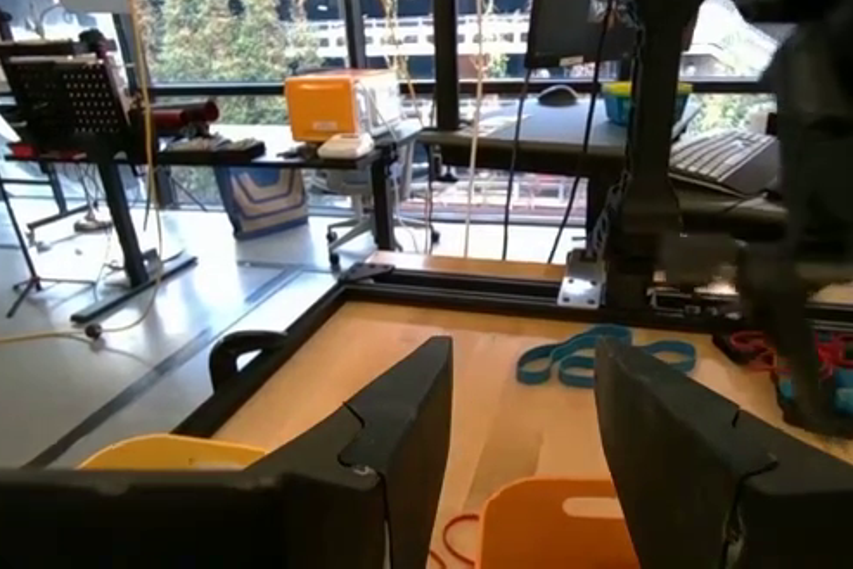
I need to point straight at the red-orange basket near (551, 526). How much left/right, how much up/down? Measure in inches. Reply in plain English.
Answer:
The horizontal and vertical correction to target the red-orange basket near (551, 526) is 1 inch to the right and 8 inches down.
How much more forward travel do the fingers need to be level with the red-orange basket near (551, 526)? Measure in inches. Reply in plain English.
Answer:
The forward offset of the red-orange basket near (551, 526) from the gripper's fingertips along the gripper's axis is 6 inches.
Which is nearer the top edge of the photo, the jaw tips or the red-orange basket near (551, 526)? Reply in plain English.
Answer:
The jaw tips are closer to the top edge than the red-orange basket near (551, 526).
